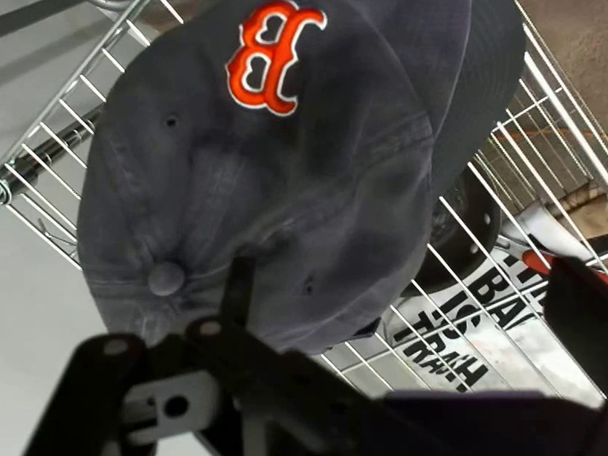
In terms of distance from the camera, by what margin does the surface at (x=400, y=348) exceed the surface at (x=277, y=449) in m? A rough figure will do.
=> With the surface at (x=277, y=449) set to zero depth, the surface at (x=400, y=348) sits at 0.69 m.
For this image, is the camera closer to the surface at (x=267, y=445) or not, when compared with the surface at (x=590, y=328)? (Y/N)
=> Y
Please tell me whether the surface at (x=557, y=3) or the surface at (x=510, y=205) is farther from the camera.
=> Comparing the surface at (x=557, y=3) with the surface at (x=510, y=205), the object at greater depth is the surface at (x=557, y=3).
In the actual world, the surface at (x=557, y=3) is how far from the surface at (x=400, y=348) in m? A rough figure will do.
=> From the surface at (x=557, y=3) to the surface at (x=400, y=348) it is 0.88 m.
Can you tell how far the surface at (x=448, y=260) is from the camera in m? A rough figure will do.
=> Measured from the camera, the surface at (x=448, y=260) is 0.77 m away.
